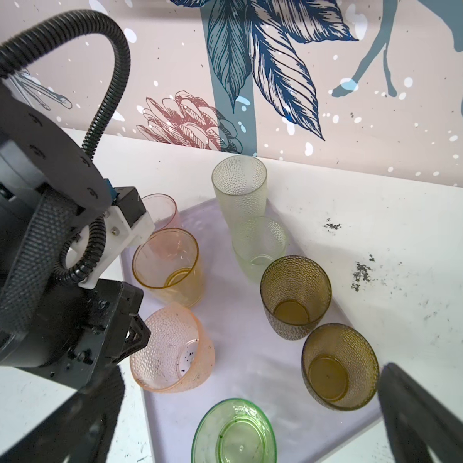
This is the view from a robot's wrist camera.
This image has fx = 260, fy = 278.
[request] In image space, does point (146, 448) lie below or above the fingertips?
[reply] Below
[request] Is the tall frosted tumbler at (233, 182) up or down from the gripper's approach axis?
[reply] Down
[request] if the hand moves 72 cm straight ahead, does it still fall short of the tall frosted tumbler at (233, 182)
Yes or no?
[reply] No
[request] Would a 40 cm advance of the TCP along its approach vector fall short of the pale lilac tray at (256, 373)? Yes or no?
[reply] No
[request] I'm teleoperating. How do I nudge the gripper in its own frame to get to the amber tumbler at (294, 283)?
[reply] Right 6.1 cm, down 13.0 cm, forward 21.4 cm
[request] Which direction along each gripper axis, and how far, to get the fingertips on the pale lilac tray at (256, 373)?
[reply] Right 0.9 cm, down 21.4 cm, forward 15.3 cm
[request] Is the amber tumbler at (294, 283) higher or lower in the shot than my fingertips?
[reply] Higher
